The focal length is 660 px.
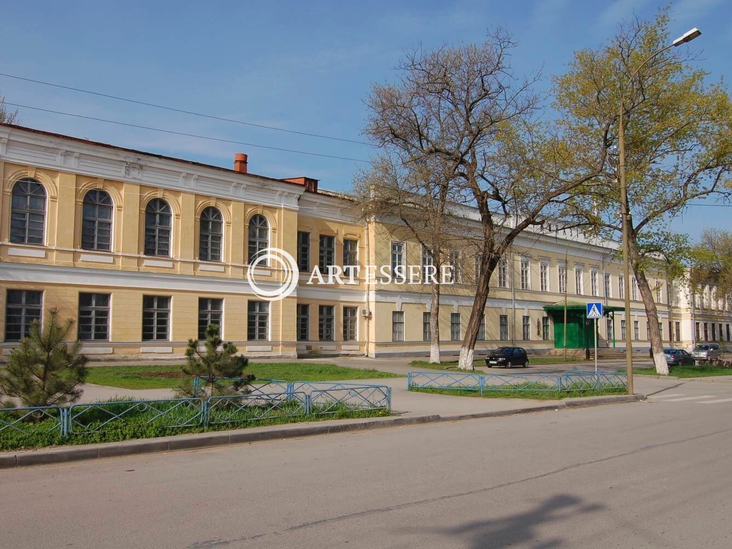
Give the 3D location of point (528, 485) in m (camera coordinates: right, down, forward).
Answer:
(2.05, 2.66, 8.36)

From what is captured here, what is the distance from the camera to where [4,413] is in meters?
10.4

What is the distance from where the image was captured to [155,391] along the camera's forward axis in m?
18.1

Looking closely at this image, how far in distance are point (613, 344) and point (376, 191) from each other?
36.5 m

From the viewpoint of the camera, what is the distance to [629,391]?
69.8 ft

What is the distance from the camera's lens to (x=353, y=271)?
4262 centimetres

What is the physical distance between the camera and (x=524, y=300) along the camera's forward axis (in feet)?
179

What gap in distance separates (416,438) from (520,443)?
187cm

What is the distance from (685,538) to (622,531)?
54cm

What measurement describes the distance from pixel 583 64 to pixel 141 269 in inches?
920

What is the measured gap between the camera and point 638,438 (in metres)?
12.5

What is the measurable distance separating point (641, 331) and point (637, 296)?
3.81 meters

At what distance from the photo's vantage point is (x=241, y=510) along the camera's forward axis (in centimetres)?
684

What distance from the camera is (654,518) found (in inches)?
271

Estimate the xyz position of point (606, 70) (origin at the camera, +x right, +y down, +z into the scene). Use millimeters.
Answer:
(11132, -9448, 30791)

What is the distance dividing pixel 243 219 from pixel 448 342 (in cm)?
1888

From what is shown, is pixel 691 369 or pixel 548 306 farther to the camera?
pixel 548 306

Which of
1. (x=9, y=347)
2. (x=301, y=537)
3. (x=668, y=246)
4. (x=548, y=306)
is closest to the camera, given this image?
(x=301, y=537)

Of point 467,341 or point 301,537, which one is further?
point 467,341

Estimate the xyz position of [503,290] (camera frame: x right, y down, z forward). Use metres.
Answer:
(10.86, 1.28, 52.43)

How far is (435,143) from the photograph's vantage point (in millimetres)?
29943

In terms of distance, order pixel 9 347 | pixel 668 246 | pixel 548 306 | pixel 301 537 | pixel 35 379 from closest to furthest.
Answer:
pixel 301 537 → pixel 35 379 → pixel 9 347 → pixel 668 246 → pixel 548 306

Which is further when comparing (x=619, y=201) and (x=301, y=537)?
(x=619, y=201)
